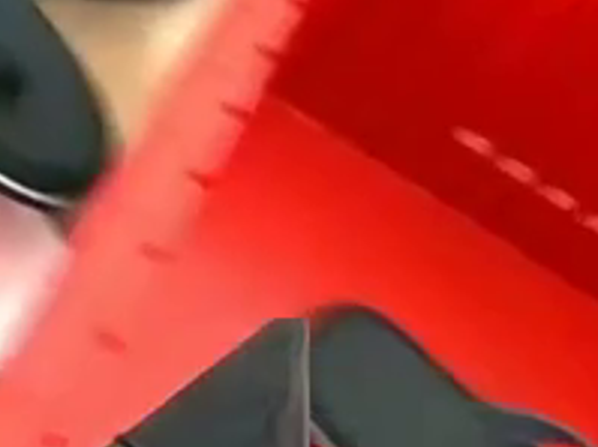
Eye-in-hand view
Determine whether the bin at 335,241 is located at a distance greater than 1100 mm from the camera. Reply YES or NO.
NO.
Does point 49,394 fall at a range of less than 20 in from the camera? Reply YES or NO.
YES.
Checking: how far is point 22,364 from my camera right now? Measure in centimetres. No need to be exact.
Approximately 25 cm.
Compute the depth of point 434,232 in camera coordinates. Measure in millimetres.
Approximately 609 mm.
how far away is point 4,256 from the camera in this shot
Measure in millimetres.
Approximately 443 mm.
